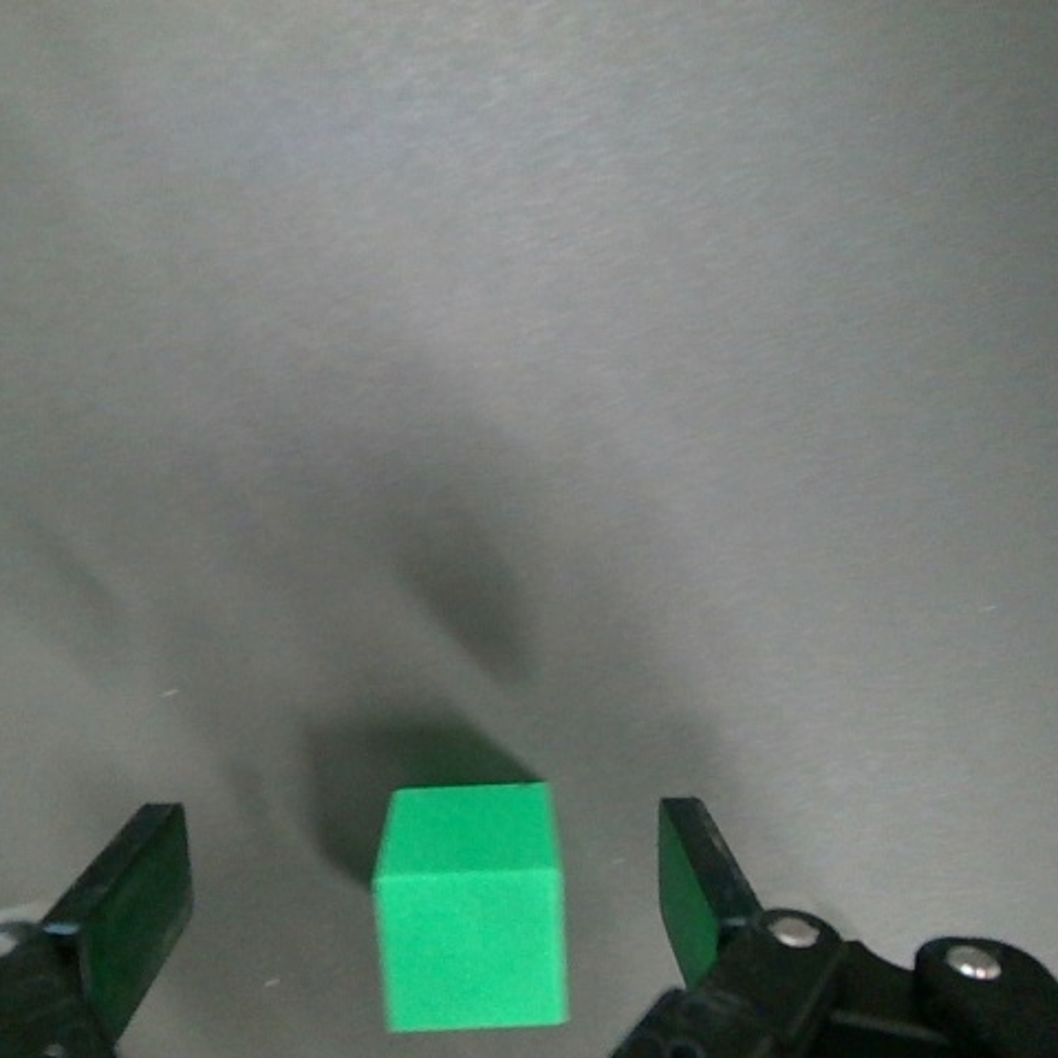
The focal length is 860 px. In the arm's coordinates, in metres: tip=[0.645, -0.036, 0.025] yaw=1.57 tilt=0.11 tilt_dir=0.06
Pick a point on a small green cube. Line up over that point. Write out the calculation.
Small green cube: at (470, 907)
Where the gripper would land: (427, 861)
Error right in the image ≈ 0.008 m
Error up in the image ≈ -0.004 m
Image right, in the arm's axes = (cos(yaw), sin(yaw)) = (cos(1.57), sin(1.57)) = (0.001, 1.000)
Image up, in the arm's axes = (-sin(yaw), cos(yaw)) = (-1.000, 0.001)
Move = error right × image right + error up × image up = 0.008 × (0.001, 1.000) + (-0.004) × (-1.000, 0.001) = (0.004, 0.008) m
New position = tip + move = (0.645, -0.036) + (0.004, 0.008) = (0.649, -0.028) m
Length of the move = √(0.004² + 0.008²) = 0.009 m
Lined up before moving (within 0.02 m)? 0.009 < 0.02, so yes
